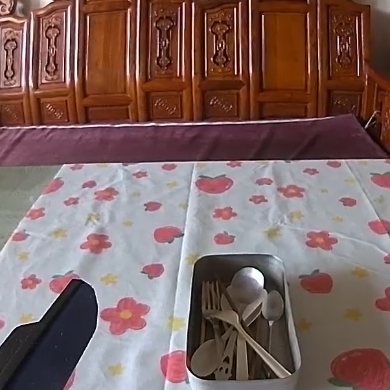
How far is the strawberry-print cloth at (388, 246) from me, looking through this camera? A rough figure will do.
61 cm

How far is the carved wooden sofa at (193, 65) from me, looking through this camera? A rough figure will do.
148 cm

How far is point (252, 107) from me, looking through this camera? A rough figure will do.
150 cm

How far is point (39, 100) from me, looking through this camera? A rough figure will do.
158 cm

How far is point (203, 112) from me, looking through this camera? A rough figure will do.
153 cm

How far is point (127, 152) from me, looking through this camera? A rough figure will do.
128 cm

